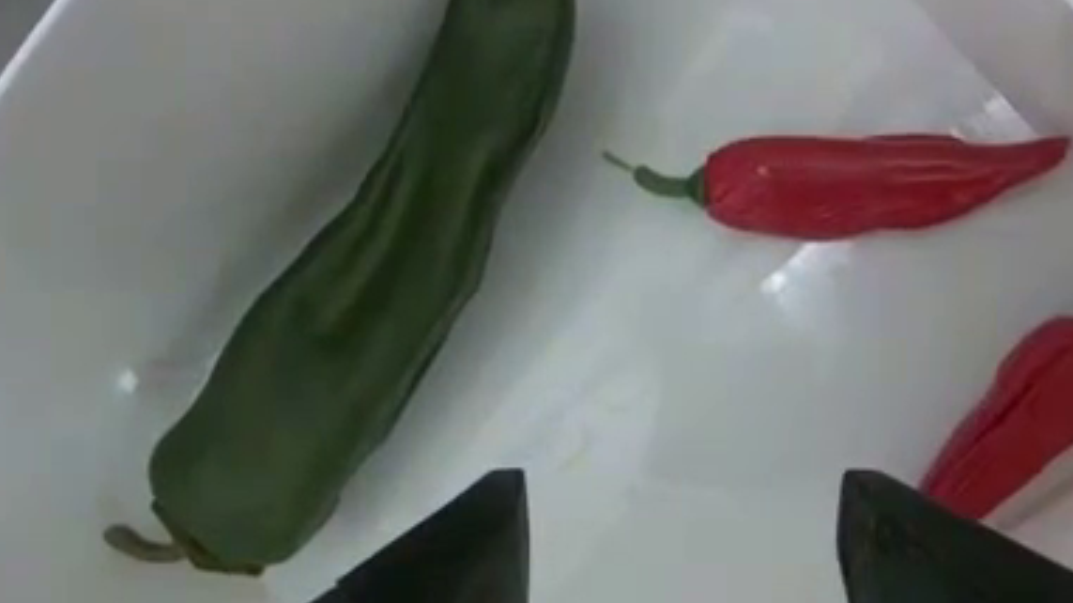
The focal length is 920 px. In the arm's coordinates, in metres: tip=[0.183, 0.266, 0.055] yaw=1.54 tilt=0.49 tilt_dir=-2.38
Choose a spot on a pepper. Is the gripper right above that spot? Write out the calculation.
Pepper: at (812, 190)
Where the gripper would land: (775, 460)
Offset right in the image ≈ 0.008 m
Offset up in the image ≈ 0.046 m
Image right, in the arm's axes = (cos(yaw), sin(yaw)) = (cos(1.54), sin(1.54)) = (0.031, 1.000)
Image up, in the arm's axes = (-sin(yaw), cos(yaw)) = (-1.000, 0.031)
Move = offset right · image right + offset up · image up = 0.008 · (0.031, 1.000) + 0.046 · (-1.000, 0.031) = (-0.046, 0.009) m
New position = tip + move = (0.183, 0.266) + (-0.046, 0.009) = (0.137, 0.275) m
Distance to move = √((-0.046)² + 0.009²) = 0.047 m
Lined up (within 0.02 m)? 0.047 ≥ 0.02, so no
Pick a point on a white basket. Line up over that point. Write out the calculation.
White basket: at (688, 364)
Where the gripper would land: (775, 460)
Offset right in the image ≈ -0.016 m
Offset up in the image ≈ 0.017 m
Image right, in the arm's axes = (cos(yaw), sin(yaw)) = (cos(1.54), sin(1.54)) = (0.031, 1.000)
Image up, in the arm's axes = (-sin(yaw), cos(yaw)) = (-1.000, 0.031)
Move = offset right · image right + offset up · image up = -0.016 · (0.031, 1.000) + 0.017 · (-1.000, 0.031) = (-0.017, -0.015) m
New position = tip + move = (0.183, 0.266) + (-0.017, -0.015) = (0.166, 0.251) m
Distance to move = √((-0.017)² + (-0.015)²) = 0.023 m
Lined up before moving (within 0.02 m)? 0.023 ≥ 0.02, so no
